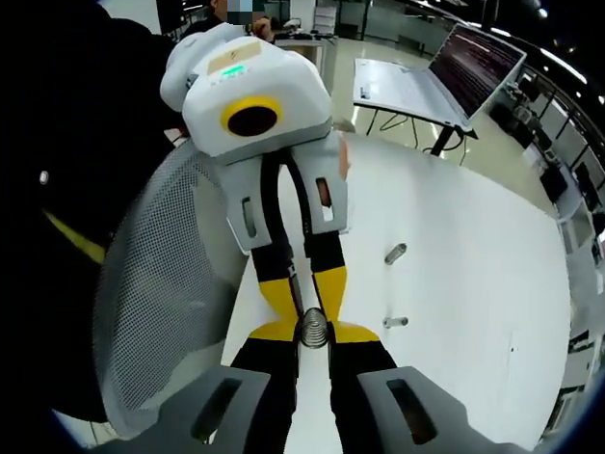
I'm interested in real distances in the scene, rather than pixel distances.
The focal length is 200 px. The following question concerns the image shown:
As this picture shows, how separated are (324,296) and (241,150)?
10.2cm

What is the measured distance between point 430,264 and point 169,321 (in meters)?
0.416

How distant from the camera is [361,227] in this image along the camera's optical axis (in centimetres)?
34.0

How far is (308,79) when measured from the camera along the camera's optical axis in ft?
0.226

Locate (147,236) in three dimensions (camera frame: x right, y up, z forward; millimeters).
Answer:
(-184, -10, 191)

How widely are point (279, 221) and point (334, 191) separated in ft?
0.145

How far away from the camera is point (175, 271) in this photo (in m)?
0.224

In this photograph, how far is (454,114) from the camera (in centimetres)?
29.8

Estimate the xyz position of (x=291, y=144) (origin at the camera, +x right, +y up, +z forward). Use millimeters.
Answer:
(-7, 50, 116)

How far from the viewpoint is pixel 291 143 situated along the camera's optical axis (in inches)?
4.55

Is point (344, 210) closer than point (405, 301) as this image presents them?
Yes

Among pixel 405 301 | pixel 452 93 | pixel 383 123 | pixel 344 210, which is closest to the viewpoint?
pixel 344 210

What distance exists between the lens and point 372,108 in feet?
1.079

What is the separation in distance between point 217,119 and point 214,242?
24.0 centimetres

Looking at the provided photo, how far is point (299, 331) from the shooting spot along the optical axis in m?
0.105

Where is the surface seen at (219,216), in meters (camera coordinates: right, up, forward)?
(-0.125, 0.016, 0.289)

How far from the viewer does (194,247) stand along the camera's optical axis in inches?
9.90

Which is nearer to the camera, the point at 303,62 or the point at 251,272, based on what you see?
the point at 303,62

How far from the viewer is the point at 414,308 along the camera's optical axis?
0.271 m

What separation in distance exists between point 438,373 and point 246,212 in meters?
0.368

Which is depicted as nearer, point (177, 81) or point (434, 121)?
point (177, 81)

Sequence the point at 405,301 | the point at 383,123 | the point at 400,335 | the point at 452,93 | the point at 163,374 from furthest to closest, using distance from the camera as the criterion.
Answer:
the point at 383,123 → the point at 452,93 → the point at 405,301 → the point at 400,335 → the point at 163,374

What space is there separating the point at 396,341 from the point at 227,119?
32.8 cm
